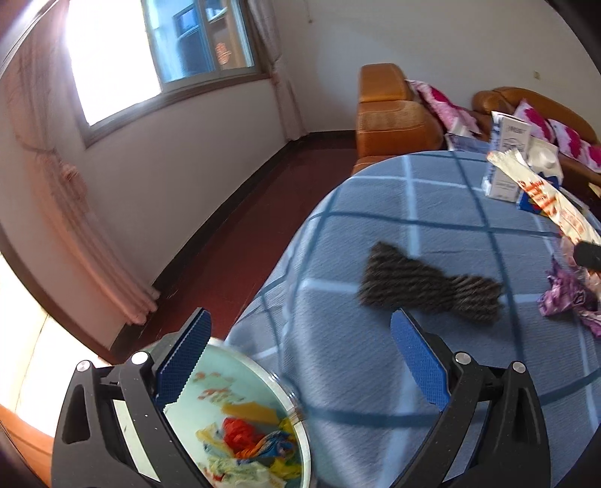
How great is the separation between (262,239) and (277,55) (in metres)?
1.84

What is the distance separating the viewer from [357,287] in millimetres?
190

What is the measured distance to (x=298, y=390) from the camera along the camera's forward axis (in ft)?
0.47

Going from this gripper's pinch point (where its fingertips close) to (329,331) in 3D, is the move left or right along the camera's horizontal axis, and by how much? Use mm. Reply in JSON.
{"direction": "right", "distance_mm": 21}

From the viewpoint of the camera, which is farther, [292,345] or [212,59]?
[212,59]

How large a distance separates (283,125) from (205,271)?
1735mm

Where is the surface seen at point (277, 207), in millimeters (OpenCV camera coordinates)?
(-161, -267, 1558)

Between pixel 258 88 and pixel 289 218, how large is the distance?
1282 millimetres

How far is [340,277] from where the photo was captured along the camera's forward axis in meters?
0.20

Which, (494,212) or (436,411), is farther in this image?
(494,212)

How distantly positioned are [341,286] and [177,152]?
4.183 ft

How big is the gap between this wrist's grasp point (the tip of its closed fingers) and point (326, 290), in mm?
66

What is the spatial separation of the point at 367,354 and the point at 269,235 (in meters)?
1.22

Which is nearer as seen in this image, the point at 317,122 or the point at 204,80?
the point at 204,80

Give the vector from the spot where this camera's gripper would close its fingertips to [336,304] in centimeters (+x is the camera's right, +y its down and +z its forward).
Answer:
(2.9, 1.2, 5.0)

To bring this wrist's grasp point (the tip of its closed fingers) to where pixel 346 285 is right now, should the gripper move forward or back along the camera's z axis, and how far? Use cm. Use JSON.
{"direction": "forward", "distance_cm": 6.3}

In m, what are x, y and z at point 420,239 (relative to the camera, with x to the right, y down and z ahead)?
(0.128, -0.008, 0.224)

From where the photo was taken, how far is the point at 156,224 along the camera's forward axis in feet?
3.34

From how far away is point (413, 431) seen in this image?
94mm

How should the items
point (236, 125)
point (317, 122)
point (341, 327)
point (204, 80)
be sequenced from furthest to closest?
point (317, 122) > point (236, 125) > point (204, 80) > point (341, 327)

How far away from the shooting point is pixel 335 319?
0.17 meters

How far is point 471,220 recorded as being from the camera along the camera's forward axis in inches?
9.10

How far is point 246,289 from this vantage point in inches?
41.61

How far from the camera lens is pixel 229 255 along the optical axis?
126.2 centimetres

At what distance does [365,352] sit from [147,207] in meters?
1.17

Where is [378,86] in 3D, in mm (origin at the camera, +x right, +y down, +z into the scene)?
(427, -887, 1007)

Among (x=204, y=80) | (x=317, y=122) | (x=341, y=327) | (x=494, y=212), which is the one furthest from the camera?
(x=317, y=122)
